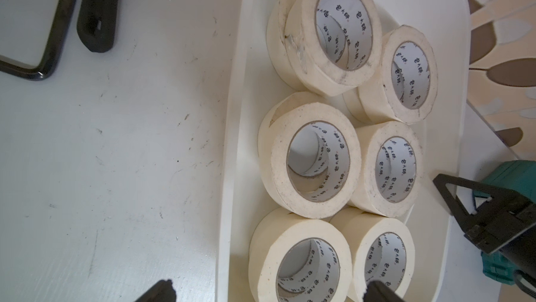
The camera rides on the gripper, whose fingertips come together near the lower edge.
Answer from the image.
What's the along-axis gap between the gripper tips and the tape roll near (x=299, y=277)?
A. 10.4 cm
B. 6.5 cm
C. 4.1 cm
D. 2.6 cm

A. 10.4 cm

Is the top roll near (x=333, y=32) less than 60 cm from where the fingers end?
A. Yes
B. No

A. Yes

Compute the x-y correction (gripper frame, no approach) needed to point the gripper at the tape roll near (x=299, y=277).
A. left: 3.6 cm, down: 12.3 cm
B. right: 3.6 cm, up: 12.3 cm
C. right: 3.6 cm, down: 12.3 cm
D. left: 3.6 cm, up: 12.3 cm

C. right: 3.6 cm, down: 12.3 cm

